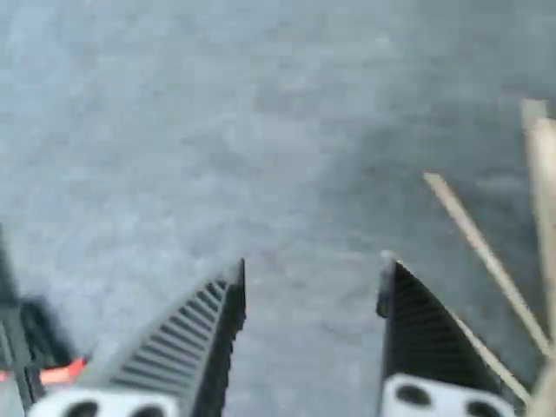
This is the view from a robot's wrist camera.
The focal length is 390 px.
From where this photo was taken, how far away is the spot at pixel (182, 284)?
234mm.
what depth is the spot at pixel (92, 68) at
233mm.
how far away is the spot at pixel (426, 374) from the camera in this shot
80mm.
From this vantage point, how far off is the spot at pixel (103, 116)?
233mm.
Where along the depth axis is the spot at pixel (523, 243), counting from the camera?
221mm.
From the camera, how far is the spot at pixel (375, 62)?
222mm.
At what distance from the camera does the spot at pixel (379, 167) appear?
224mm.
